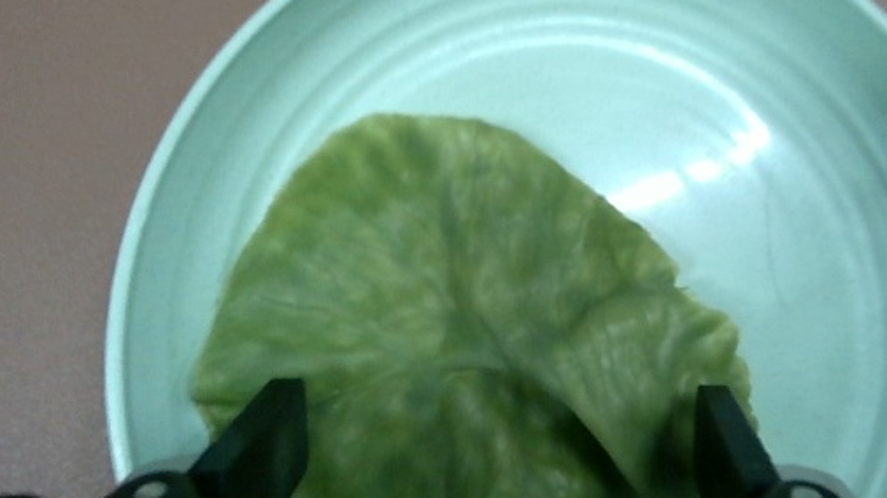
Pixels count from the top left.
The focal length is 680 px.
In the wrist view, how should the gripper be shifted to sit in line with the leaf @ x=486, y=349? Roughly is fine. 0cm left; 2cm up.
